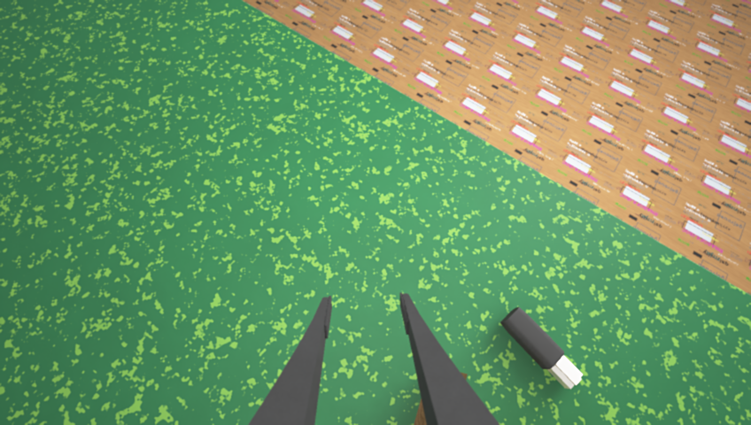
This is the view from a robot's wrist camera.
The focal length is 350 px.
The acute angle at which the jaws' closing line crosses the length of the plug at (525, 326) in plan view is 52 degrees.
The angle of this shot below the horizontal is 67 degrees.
